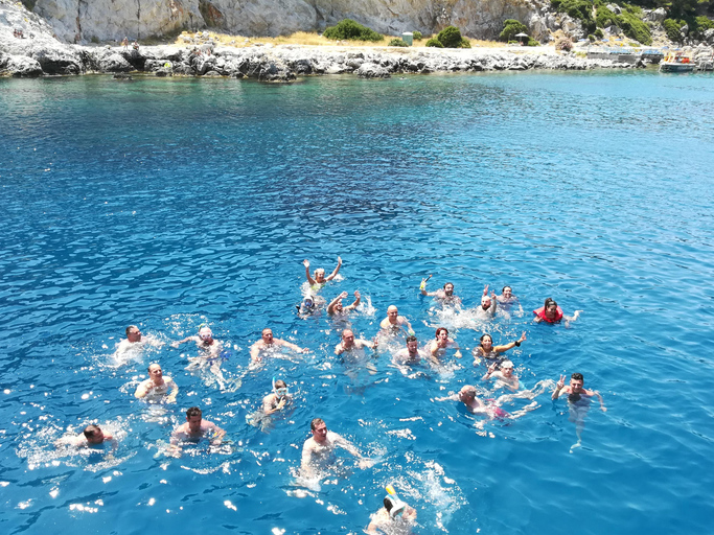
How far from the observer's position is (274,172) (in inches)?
1139

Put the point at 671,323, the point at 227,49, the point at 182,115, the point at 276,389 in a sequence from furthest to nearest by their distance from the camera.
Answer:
1. the point at 227,49
2. the point at 182,115
3. the point at 671,323
4. the point at 276,389

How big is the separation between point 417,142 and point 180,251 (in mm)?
20896

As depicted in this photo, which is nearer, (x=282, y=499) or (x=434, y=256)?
(x=282, y=499)

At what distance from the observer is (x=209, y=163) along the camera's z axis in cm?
3032

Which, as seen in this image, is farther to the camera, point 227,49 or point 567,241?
point 227,49

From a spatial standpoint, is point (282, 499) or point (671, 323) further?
point (671, 323)

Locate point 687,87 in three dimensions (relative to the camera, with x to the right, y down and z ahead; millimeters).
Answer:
(39348, -21483, 64181)

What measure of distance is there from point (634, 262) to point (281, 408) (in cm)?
1390

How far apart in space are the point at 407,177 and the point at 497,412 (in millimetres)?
18540

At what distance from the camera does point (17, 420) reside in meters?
11.7

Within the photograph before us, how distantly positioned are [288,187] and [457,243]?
9.98 meters

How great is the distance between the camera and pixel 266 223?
22.5 metres

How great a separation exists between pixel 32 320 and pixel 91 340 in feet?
7.43

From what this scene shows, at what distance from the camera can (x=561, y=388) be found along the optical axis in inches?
491

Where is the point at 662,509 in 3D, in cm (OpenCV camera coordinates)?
(556, 441, 982)

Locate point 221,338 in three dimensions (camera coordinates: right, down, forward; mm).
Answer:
(-3699, 1920, 14622)

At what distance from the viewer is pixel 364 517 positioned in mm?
9430

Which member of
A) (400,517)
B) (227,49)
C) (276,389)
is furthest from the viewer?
(227,49)

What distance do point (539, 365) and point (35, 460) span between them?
37.9ft

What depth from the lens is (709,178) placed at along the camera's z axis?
28212mm

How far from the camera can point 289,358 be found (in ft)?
45.6

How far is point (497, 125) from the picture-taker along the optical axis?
4100 cm
